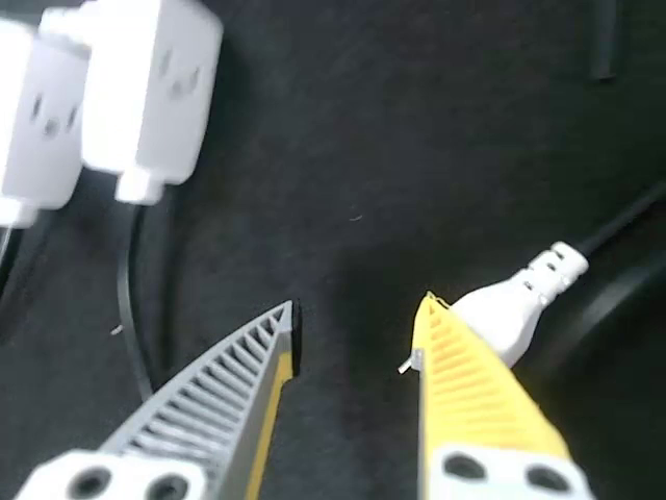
Comparing how far pixel x=388, y=47 and pixel x=242, y=368 are from the camera, the nearer is pixel x=242, y=368.
Pixel x=409, y=384 sits 13 cm from the camera.
The camera is separated from pixel x=225, y=456 by 8 cm.
Weighing pixel x=434, y=85 against pixel x=67, y=393 for camera distance, the nearer is pixel x=434, y=85.
The camera is separated from pixel x=400, y=390 by 14 cm.
